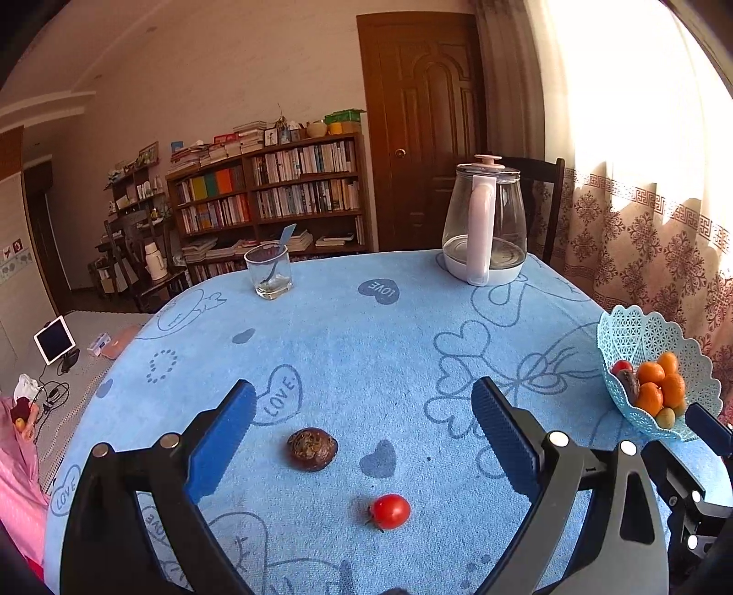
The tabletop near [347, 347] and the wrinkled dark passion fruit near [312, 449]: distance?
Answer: 14.8 cm.
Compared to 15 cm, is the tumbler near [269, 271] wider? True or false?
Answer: False.
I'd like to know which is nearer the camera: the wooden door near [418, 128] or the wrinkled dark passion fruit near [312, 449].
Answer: The wrinkled dark passion fruit.
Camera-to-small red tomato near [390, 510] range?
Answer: 15.0 cm.
